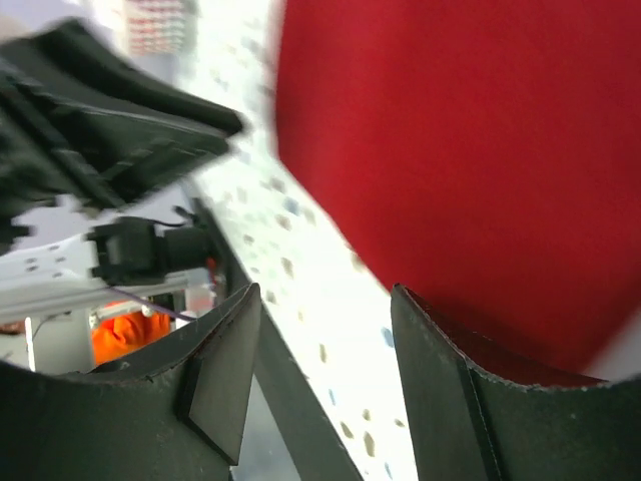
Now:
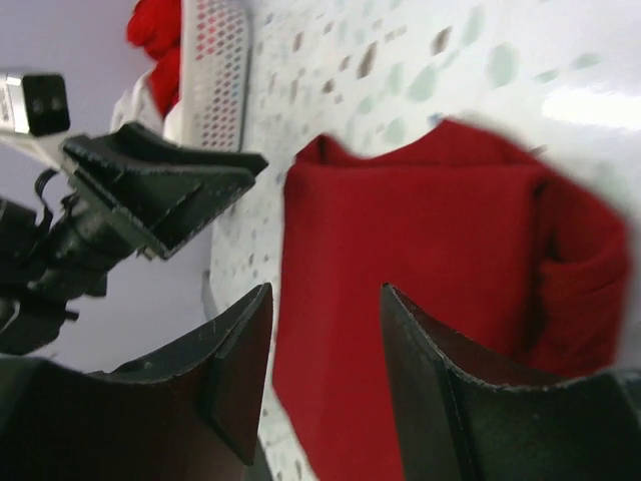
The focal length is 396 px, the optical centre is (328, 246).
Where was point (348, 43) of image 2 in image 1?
out of view
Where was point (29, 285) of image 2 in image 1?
out of view
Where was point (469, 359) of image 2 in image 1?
on the gripper
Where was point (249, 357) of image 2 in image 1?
on the gripper
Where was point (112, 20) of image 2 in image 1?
out of view
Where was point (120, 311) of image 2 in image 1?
hidden
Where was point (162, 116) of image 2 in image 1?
out of view
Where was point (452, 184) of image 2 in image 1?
out of view
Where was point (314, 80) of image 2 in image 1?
out of view
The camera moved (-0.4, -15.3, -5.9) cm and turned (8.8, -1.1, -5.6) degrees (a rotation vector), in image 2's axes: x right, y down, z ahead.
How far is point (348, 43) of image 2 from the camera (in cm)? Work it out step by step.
Same point in image 1: out of view, so can't triangulate
Depth ≈ 29.6 cm
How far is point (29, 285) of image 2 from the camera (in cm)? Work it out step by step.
Same point in image 1: out of view, so can't triangulate
Depth ≈ 31.3 cm
